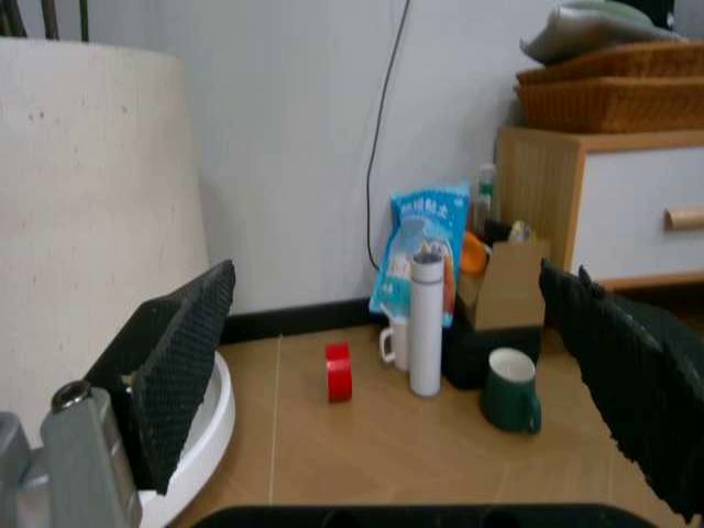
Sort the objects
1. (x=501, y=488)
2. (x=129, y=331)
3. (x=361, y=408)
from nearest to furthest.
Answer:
(x=129, y=331)
(x=501, y=488)
(x=361, y=408)

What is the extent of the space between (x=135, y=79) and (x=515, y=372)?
2.217ft

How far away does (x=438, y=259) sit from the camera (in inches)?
27.13

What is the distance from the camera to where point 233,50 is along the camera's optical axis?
0.803 m

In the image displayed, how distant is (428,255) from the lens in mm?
702

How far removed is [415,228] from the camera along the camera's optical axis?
0.834 meters

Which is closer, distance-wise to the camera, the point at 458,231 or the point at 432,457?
the point at 432,457

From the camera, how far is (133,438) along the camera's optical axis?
0.072 meters

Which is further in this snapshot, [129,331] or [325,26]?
[325,26]

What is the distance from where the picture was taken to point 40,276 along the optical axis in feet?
1.148

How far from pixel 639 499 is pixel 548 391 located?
21.3cm

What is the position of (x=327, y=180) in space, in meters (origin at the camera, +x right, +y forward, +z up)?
(-0.059, 0.895, 0.162)

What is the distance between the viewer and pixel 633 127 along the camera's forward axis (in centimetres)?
66.6

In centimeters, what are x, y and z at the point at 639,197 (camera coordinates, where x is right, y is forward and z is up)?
(54.0, 65.8, 9.8)

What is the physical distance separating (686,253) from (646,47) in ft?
1.047

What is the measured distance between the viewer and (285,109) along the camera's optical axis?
84.5 centimetres

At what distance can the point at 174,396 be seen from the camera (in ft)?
0.273

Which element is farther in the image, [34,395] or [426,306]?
[426,306]

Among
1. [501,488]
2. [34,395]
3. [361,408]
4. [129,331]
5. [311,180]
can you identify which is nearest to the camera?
[129,331]

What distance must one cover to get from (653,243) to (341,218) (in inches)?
25.94

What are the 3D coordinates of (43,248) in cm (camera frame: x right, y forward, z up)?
(-30.5, 34.7, 1.4)

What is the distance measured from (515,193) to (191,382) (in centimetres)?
87.2

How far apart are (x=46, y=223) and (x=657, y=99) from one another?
3.032 ft
